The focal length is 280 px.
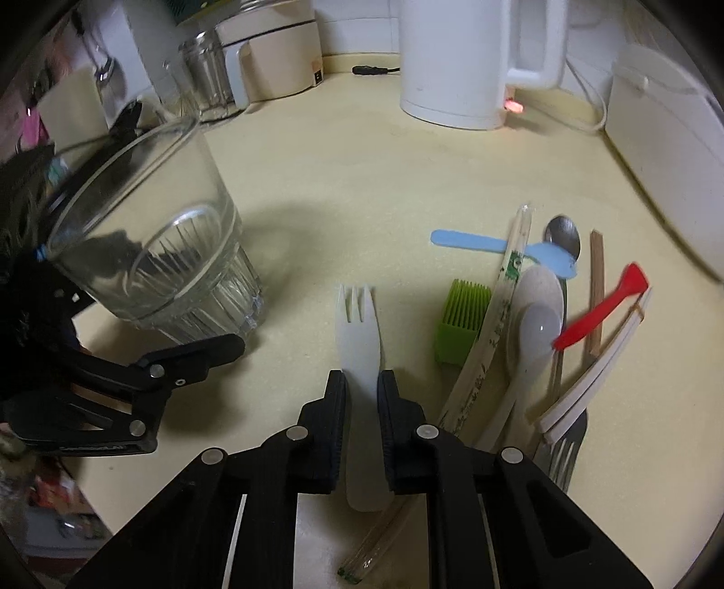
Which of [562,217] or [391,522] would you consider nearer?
[391,522]

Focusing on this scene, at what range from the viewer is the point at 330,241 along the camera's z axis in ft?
0.578

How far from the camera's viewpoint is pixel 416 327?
0.142m

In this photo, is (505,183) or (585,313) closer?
(585,313)

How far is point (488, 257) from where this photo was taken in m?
0.159

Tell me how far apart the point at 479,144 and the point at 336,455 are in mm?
292

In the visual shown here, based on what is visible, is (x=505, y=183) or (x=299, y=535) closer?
(x=299, y=535)

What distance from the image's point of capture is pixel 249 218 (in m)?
0.200

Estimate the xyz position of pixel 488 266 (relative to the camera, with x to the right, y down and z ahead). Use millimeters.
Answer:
(79, -26, 155)

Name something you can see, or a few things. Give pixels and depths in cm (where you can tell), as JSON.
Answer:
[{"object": "white fork", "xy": [360, 335], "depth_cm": 14.1}, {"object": "glass", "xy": [150, 245]}]

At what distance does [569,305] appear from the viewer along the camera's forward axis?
136 mm

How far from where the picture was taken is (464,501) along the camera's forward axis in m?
0.048

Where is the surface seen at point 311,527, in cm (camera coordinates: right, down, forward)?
(-2.1, 9.9, 9.7)

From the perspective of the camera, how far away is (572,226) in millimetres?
147

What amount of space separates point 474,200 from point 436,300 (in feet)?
0.317

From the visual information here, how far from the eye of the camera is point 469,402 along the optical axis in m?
0.108

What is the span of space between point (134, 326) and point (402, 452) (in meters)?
0.207

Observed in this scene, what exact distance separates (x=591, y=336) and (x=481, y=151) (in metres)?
0.198
